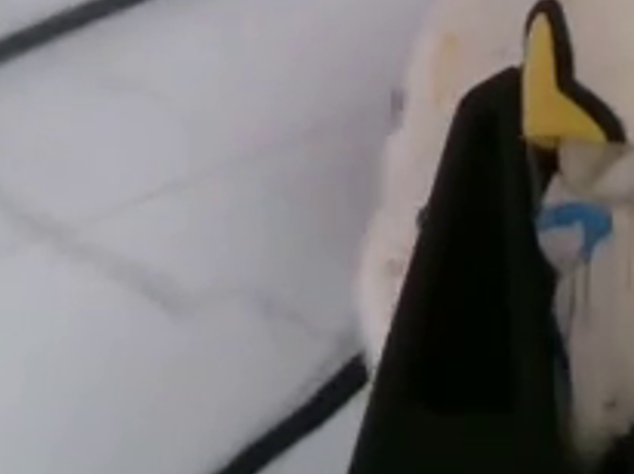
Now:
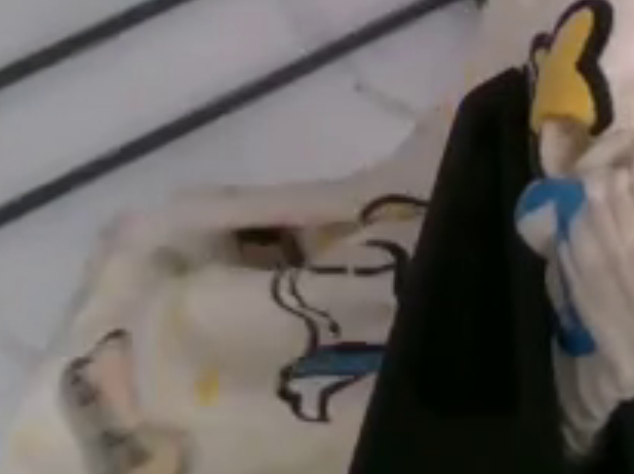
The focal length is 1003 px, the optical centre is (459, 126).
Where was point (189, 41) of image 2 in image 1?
out of view
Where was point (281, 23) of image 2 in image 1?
out of view
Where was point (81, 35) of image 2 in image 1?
out of view
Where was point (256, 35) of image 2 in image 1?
out of view
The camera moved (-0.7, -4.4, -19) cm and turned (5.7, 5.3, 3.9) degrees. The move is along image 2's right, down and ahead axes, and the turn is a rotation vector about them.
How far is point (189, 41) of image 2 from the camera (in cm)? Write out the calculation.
Match in image 1: out of view, so can't triangulate
Depth by eye ≈ 109.8 cm
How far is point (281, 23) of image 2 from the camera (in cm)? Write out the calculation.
Match in image 1: out of view, so can't triangulate
Depth by eye ≈ 111.3 cm
